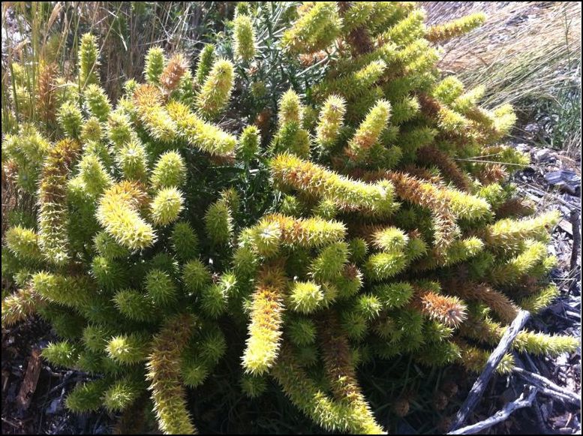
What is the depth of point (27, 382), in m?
0.686
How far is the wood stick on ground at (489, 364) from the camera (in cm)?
62.4
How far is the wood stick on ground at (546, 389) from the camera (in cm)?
66.1
